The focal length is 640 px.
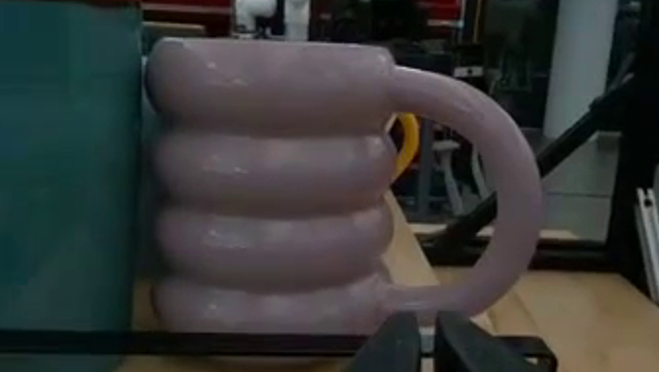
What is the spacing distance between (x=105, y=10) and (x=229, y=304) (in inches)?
3.54

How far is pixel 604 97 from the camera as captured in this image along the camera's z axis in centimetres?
72.8

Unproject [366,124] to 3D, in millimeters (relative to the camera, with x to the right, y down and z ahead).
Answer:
(12, -18, 199)

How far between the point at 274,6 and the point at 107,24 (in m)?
2.604

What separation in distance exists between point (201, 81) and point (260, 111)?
0.060ft

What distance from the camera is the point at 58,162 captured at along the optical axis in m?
0.175

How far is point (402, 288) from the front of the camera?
8.45 inches

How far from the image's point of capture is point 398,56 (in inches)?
21.84

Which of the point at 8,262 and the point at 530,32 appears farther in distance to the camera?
the point at 530,32

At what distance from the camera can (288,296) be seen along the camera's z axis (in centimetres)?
20.0

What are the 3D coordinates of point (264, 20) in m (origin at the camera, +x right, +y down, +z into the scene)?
(-0.262, -0.680, 2.733)

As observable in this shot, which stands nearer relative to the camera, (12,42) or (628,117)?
(12,42)

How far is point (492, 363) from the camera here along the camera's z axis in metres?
0.081

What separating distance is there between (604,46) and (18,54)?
16.268ft

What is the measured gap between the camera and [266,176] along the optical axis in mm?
192

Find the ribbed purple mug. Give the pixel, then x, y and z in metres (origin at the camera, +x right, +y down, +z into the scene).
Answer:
(276, 189), at (-0.015, 0.002, 0.193)

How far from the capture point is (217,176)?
19.2 centimetres

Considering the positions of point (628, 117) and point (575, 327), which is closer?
point (575, 327)
